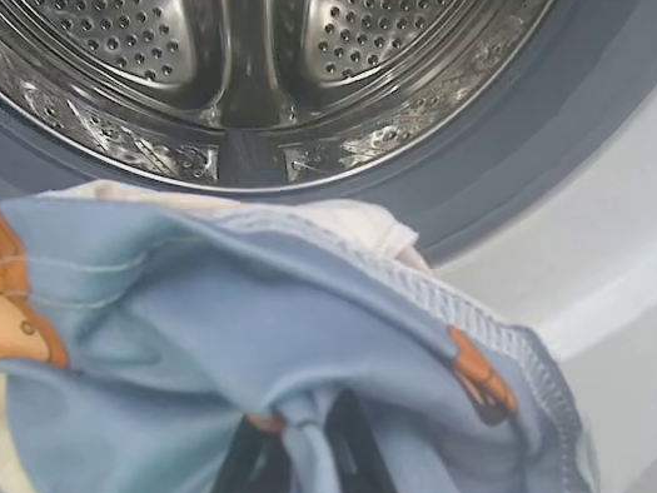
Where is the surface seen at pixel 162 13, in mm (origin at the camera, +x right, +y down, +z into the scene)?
(-140, -196, 543)

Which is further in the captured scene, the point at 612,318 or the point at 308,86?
the point at 308,86

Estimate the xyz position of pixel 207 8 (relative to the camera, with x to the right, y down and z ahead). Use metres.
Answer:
(-0.101, -0.199, 0.543)

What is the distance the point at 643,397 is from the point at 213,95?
436mm

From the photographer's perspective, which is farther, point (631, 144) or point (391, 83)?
point (391, 83)

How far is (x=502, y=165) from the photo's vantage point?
0.849ft

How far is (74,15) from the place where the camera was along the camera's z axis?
535 millimetres

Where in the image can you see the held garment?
(220, 348)

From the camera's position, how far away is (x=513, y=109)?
0.267 metres

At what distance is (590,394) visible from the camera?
1.063 ft

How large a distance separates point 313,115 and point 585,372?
379 millimetres

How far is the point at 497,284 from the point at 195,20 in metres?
0.381

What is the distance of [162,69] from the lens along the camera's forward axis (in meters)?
0.567

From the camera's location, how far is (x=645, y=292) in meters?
0.289

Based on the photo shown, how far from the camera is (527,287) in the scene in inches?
11.69

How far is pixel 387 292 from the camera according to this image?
10.4 cm

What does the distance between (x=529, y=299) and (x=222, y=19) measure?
1.253ft
